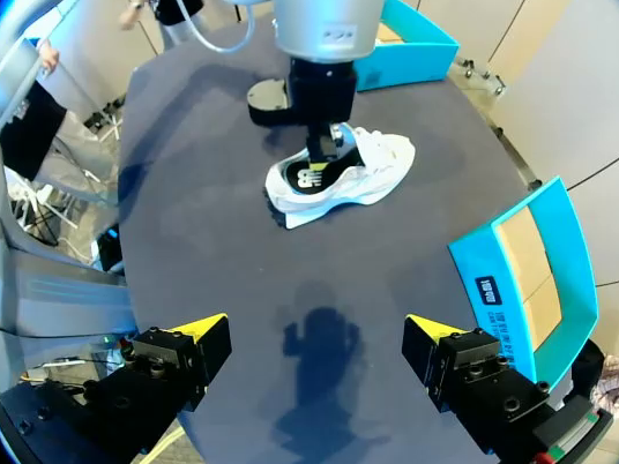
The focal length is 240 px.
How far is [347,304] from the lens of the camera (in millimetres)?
398

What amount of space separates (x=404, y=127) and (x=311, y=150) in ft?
1.100

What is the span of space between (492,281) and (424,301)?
0.433 ft

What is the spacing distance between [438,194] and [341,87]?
33.5 centimetres

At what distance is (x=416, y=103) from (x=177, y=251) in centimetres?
64.3

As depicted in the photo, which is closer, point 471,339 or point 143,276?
point 471,339

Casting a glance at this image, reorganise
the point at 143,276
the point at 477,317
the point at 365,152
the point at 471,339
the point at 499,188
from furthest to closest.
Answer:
the point at 499,188 → the point at 143,276 → the point at 477,317 → the point at 365,152 → the point at 471,339

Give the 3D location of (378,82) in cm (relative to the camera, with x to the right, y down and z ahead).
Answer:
(16.4, -36.5, 49.5)

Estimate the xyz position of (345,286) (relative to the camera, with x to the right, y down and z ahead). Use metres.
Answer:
(0.062, 0.094, 0.405)

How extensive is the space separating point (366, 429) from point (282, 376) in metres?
0.195

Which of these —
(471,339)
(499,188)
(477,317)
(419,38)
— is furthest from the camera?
(419,38)

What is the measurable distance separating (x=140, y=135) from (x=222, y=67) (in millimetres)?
305

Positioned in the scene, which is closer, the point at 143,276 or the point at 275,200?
the point at 275,200

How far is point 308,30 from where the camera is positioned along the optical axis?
14.4cm

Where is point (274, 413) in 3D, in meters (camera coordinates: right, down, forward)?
(-0.067, 0.329, 0.348)

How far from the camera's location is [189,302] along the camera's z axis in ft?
1.322

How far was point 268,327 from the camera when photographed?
1.284 ft

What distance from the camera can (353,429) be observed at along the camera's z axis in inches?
13.17

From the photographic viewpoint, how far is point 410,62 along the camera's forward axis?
1.467 feet

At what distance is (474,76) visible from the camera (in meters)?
1.576

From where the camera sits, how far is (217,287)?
41.0 centimetres

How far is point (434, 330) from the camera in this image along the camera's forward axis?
88 millimetres
